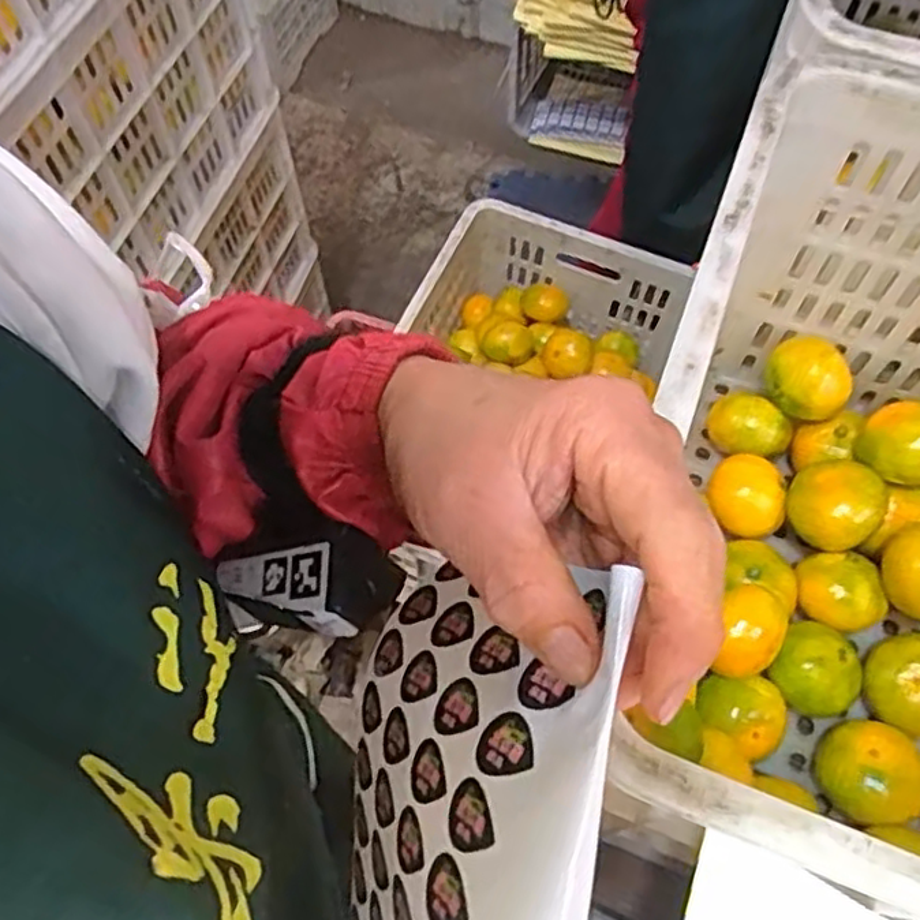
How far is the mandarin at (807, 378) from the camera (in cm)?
62.5
